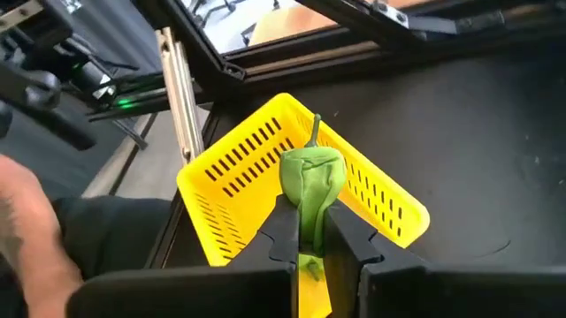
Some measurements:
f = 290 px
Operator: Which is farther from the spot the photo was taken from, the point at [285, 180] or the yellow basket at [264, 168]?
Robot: My answer is the yellow basket at [264, 168].
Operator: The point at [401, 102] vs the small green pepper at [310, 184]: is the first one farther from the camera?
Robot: yep
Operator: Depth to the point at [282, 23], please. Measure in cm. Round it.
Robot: It's 38 centimeters away.
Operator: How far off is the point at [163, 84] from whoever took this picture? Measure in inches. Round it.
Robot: Maybe 17 inches.
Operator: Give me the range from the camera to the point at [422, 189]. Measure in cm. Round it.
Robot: I'd estimate 20 centimeters.
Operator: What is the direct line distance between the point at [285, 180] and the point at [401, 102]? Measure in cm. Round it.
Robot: Best guess: 19 centimeters.
